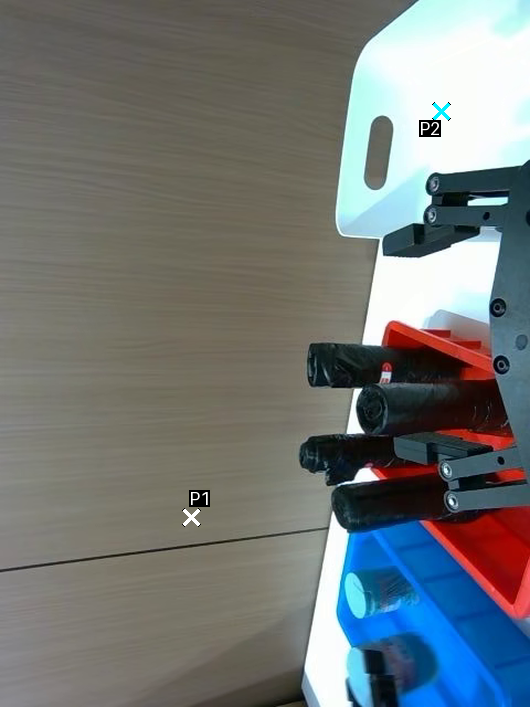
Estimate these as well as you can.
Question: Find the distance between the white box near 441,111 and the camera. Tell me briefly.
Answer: Estimated at 0.488 m.

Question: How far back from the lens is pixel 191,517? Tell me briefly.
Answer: I'd estimate 0.678 m.

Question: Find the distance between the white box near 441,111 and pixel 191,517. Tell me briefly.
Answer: Looks like 0.645 m.

